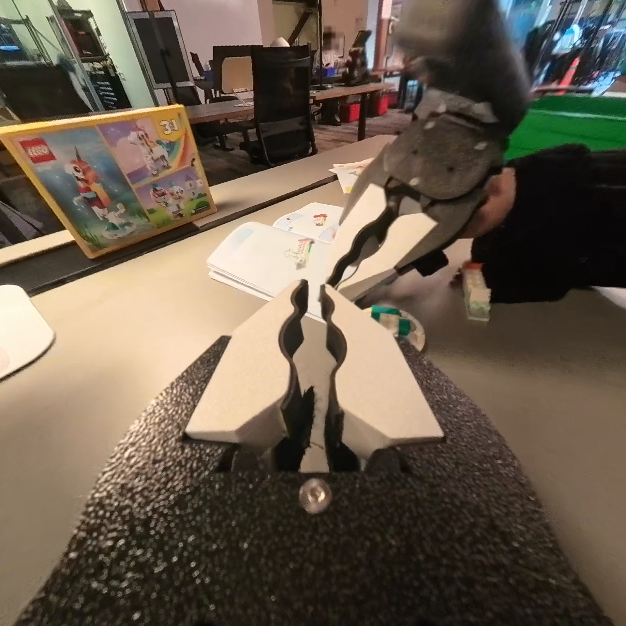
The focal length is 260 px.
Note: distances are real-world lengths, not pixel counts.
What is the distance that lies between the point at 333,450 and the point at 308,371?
0.199 feet

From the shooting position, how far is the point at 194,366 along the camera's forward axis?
0.08 metres

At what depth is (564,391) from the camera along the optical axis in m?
0.19

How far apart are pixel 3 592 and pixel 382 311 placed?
0.897 feet

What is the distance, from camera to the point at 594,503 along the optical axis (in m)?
0.14

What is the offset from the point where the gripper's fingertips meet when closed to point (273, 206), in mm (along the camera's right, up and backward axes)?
(-68, 167, -298)

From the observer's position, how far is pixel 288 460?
0.16 meters

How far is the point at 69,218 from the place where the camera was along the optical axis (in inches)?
12.26

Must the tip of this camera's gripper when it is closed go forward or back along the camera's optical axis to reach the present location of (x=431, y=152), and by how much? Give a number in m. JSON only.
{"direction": "forward", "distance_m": 0.031}

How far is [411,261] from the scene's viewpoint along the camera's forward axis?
184mm

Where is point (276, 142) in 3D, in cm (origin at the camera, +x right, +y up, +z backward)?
(-27.2, 128.5, -198.5)

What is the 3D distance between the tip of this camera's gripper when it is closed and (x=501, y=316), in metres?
0.20

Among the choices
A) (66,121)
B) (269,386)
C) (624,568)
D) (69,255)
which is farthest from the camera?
(69,255)

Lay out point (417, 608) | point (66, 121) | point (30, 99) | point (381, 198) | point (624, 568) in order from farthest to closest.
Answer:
1. point (30, 99)
2. point (66, 121)
3. point (381, 198)
4. point (624, 568)
5. point (417, 608)

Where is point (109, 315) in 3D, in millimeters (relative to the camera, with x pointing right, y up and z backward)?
(-207, -2, -267)

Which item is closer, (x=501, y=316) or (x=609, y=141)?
(x=501, y=316)

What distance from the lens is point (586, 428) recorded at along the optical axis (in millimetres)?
169

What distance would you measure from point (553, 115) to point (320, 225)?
15.39 inches

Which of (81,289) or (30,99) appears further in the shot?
(30,99)

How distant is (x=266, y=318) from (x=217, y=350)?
2.3cm

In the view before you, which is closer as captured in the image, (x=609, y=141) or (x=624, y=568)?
(x=624, y=568)

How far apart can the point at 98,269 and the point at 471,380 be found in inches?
16.85

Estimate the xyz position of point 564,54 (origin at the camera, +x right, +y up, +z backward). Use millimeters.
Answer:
(3783, 3876, -3945)

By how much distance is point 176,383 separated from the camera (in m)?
0.08

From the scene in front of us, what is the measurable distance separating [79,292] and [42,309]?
35 millimetres

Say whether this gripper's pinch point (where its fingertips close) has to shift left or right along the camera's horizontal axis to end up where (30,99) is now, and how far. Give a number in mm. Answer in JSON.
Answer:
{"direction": "left", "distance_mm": 2155}

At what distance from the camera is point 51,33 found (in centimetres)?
373.9
